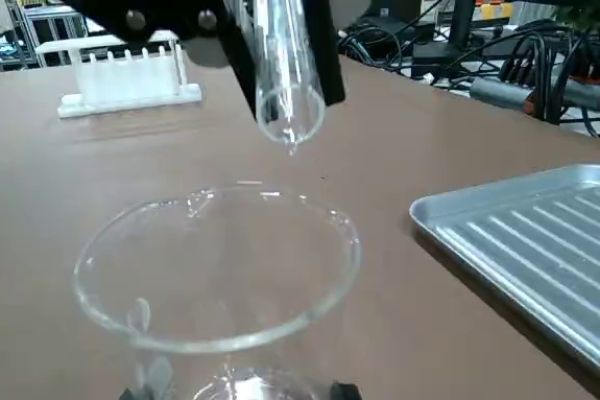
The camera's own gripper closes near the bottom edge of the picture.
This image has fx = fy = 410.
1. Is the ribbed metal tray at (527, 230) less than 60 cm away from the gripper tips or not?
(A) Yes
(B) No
A
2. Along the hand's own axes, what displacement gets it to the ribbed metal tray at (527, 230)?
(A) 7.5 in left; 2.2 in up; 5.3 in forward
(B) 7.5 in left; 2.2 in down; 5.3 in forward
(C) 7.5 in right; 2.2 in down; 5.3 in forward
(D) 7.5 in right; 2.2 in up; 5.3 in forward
D
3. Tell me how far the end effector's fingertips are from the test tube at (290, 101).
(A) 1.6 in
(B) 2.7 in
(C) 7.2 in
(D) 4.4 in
D
